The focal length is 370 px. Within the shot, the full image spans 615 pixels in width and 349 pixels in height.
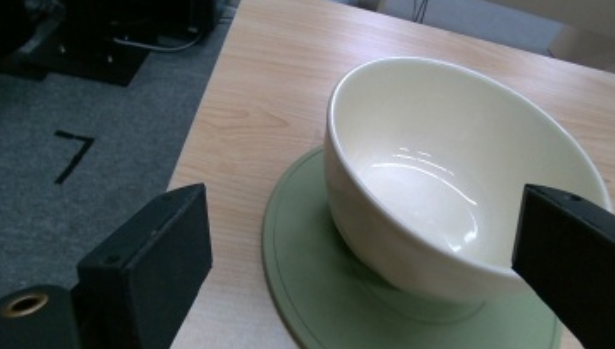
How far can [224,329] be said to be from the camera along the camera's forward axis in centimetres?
15.1

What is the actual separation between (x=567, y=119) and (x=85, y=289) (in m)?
0.38

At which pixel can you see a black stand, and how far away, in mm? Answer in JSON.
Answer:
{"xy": [76, 52], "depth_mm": 1166}

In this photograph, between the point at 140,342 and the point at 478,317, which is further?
the point at 478,317

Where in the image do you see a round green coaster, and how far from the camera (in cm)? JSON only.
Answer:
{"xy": [344, 312], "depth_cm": 16.0}

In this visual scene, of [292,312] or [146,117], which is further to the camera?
[146,117]

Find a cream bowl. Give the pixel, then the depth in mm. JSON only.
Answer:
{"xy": [447, 172], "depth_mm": 207}

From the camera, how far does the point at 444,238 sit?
189 mm

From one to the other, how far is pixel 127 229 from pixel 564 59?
2404 millimetres

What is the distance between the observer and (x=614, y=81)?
1.283 ft

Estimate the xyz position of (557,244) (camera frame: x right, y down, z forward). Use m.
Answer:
(0.054, 0.015, 0.077)

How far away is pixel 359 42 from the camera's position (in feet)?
1.08

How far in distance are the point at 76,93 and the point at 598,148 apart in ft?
3.97

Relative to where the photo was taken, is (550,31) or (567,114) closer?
(567,114)

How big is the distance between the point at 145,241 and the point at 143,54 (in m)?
1.32

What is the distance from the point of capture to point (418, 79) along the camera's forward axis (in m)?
0.19

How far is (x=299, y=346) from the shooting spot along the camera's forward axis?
0.15m

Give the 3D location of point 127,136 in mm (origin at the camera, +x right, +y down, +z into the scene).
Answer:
(-477, -101, 1025)

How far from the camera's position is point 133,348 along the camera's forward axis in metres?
0.07

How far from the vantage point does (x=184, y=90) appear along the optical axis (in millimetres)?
1184
